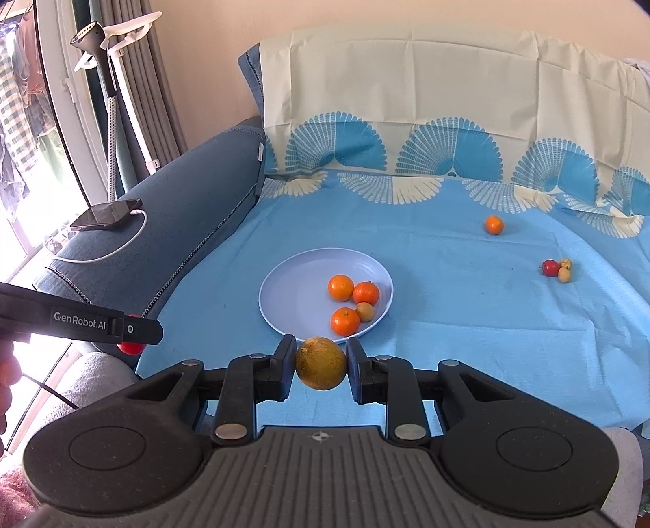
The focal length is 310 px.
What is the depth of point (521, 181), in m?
0.612
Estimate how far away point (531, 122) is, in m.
0.535
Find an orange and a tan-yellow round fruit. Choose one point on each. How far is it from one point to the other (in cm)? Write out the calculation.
Orange: pixel (339, 286), depth: about 43.1 cm
Tan-yellow round fruit: pixel (321, 365), depth: about 12.0 cm
Difference across the image: about 3.1 cm
Depth difference = 43.1 - 12.0 = 31.1 cm
Straight-line distance = sqrt(difference across the image^2 + depth difference^2) = sqrt(3.1^2 + 31.1^2) = 31.3 cm
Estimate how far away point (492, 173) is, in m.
0.632
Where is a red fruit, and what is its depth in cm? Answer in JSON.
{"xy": [551, 266], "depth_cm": 41.3}
